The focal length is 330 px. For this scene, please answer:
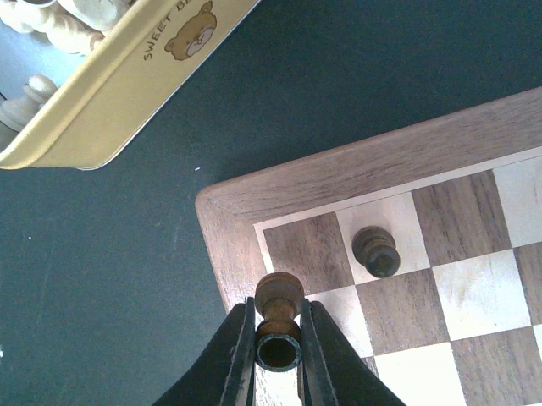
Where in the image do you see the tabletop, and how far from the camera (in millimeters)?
(110, 254), 172 millimeters

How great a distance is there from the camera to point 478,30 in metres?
0.139

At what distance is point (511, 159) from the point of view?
0.119 metres

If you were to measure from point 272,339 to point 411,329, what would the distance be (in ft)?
0.245

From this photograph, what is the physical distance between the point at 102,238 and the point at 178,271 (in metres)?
0.044

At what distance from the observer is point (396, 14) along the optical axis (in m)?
0.143

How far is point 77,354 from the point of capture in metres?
0.180

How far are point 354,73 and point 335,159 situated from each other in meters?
0.047

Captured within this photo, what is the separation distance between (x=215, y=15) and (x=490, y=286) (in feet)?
0.498

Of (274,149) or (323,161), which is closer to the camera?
(323,161)

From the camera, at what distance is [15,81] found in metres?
0.169

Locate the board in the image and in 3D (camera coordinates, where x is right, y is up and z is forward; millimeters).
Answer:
(364,165), at (37, 15, 127)

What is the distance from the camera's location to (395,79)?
14.5 centimetres

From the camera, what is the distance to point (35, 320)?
0.596 ft

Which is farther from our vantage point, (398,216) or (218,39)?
(218,39)

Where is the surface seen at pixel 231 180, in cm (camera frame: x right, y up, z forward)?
(-1.5, 1.0, 13.7)

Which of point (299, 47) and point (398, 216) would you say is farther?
point (299, 47)

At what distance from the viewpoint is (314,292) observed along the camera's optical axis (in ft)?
0.440

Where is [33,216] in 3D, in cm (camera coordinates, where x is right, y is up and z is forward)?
(-12.6, -0.7, 17.7)
